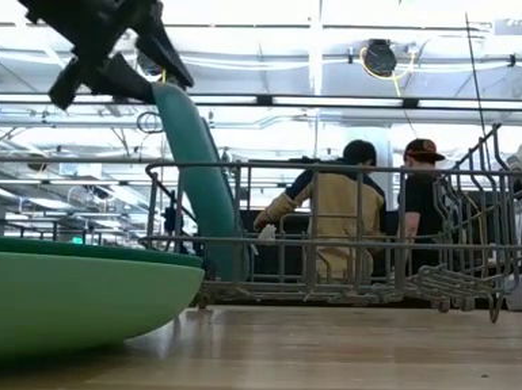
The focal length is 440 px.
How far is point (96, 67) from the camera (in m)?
0.43
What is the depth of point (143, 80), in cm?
46.7
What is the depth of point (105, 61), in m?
0.44
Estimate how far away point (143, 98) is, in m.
0.46
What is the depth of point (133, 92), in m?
0.45
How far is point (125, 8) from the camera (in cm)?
40.1
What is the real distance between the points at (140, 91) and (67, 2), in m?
0.10
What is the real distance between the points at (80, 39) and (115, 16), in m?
0.04
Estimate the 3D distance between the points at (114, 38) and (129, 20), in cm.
2.9
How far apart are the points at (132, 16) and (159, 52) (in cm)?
3.6
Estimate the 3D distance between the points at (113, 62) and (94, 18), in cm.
6.2
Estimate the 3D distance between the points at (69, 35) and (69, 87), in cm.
5.2
